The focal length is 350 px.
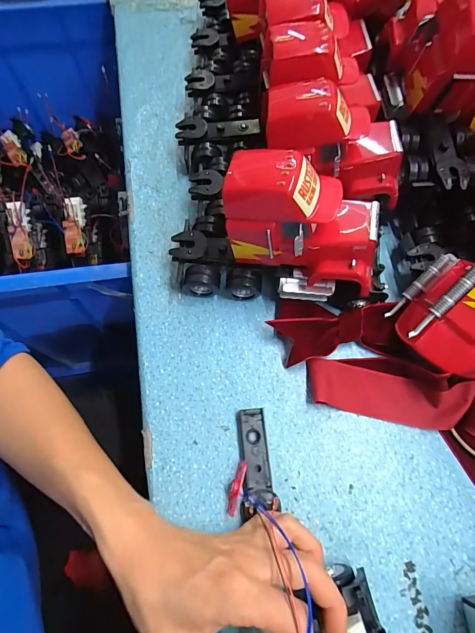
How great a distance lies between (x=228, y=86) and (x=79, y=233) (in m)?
0.28

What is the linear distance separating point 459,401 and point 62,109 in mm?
744

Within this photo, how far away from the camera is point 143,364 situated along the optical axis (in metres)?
0.31

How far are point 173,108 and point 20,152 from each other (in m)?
0.32

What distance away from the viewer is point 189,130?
0.37 meters

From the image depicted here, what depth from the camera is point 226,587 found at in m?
0.20

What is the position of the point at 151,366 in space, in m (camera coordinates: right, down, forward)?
(-0.076, 0.045, 0.313)

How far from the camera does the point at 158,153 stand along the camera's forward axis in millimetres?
399

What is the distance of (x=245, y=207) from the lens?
255mm

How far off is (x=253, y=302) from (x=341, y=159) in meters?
0.15

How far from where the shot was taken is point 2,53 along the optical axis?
1.845 ft

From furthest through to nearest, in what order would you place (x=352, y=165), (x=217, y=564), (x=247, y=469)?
(x=352, y=165)
(x=247, y=469)
(x=217, y=564)

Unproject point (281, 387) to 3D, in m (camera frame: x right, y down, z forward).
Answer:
(0.039, 0.063, 0.311)

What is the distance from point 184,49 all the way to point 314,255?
374 mm

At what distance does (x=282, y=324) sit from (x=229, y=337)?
50 millimetres

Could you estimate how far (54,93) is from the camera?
614mm

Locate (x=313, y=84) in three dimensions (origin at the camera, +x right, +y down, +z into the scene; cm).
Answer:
(6.1, -18.5, 28.1)

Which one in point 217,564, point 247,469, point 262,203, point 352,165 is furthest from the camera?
point 352,165

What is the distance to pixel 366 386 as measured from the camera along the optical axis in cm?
31.0

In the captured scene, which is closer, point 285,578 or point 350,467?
point 285,578

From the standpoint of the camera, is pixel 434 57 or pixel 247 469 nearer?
pixel 247 469

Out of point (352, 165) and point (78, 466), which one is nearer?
point (78, 466)

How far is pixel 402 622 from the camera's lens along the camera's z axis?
0.25 meters
